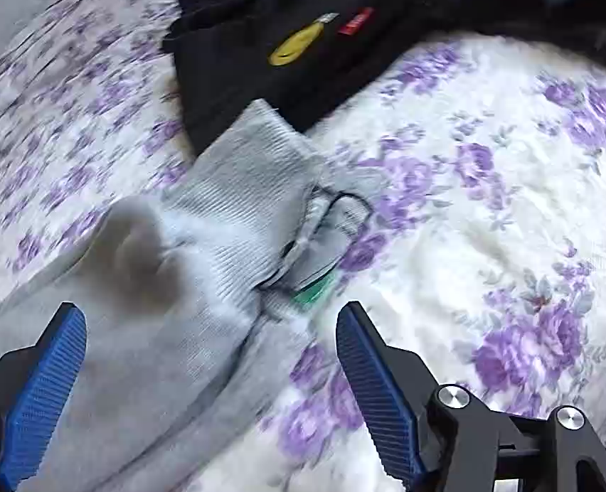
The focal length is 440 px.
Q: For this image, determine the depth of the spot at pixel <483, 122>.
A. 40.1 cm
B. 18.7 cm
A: B
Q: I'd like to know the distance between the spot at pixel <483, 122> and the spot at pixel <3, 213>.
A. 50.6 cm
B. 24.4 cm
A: A
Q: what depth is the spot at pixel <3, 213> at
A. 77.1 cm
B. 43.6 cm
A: B
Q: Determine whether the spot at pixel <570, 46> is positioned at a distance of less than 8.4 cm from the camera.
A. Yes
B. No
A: B
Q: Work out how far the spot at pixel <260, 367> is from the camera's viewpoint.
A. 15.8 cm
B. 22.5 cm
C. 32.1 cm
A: A
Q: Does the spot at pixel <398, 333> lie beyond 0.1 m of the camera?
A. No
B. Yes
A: B
